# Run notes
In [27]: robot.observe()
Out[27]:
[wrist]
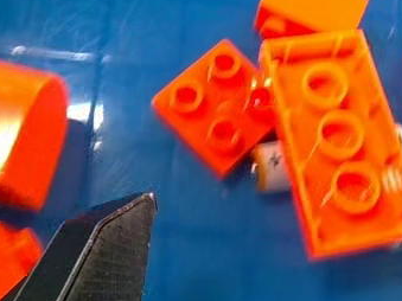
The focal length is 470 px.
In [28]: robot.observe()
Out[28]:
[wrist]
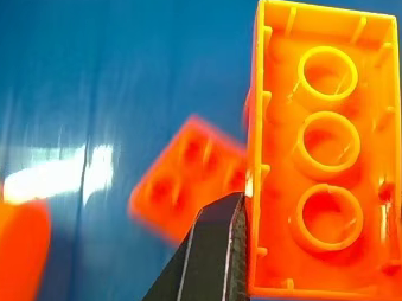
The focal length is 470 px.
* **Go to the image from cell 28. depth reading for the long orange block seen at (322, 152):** 98 mm
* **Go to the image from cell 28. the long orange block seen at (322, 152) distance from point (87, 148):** 85 mm
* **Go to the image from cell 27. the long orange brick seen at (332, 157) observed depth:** 116 mm
